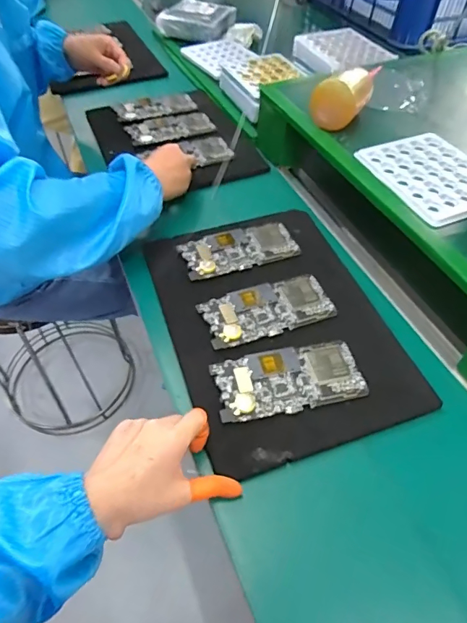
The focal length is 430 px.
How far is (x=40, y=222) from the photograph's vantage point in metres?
0.430

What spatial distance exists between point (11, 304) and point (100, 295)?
152 mm

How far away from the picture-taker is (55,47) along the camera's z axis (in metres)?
0.709

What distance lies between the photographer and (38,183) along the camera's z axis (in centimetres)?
44.1

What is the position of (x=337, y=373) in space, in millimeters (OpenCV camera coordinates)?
(112, 67, 460)

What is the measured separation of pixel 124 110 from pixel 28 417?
33.47 inches

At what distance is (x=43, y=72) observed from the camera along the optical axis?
0.718 meters

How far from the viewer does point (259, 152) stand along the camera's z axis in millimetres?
731

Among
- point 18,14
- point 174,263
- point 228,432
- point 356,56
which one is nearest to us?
point 228,432

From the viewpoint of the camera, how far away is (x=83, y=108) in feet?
2.758

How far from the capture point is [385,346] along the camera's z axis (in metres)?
0.485

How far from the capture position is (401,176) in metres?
0.526

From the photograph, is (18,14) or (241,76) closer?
(18,14)

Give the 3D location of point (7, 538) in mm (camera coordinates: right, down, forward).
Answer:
(-162, 163, 307)

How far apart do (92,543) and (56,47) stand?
0.749m

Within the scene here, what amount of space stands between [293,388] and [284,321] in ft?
0.293

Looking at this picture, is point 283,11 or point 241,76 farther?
point 283,11

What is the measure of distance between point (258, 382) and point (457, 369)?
22.4 cm

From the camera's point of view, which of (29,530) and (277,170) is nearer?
(29,530)

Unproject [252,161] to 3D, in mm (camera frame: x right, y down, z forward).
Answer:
(32, -252, 719)

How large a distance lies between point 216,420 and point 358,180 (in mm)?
345

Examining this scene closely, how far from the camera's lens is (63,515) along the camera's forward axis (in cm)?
33.0

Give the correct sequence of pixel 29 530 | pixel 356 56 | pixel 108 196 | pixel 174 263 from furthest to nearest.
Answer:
pixel 356 56
pixel 174 263
pixel 108 196
pixel 29 530
